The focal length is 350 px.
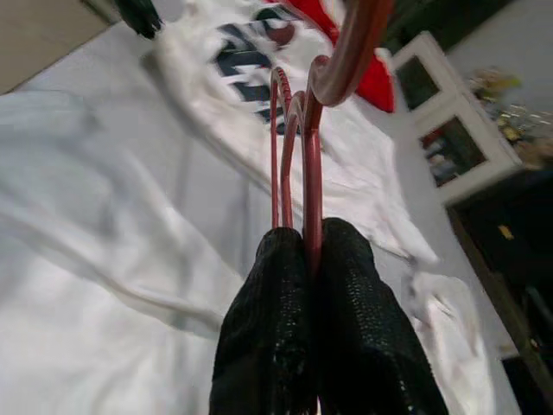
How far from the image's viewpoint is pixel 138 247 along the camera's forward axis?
21.1 cm

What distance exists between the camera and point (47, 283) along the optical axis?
15.9 cm

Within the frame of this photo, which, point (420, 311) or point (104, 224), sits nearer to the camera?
point (104, 224)

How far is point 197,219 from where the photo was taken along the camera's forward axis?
0.847ft

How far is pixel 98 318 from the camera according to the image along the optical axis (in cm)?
16.9

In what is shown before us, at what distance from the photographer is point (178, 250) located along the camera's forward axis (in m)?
0.231

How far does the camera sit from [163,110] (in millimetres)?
291

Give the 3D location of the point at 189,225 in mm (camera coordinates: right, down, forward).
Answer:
(-62, 15, 249)

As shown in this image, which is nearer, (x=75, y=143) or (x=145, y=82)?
(x=75, y=143)

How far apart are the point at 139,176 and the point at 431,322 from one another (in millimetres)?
366

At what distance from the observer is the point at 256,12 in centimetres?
53.8

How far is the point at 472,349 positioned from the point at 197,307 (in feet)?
1.165

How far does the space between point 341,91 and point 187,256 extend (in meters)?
0.191

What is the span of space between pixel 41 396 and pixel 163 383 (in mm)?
53

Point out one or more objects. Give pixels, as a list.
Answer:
- hanger (313,156)

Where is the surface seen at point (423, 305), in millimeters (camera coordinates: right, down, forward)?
(187, 129, 446)

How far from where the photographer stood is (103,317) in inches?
6.75
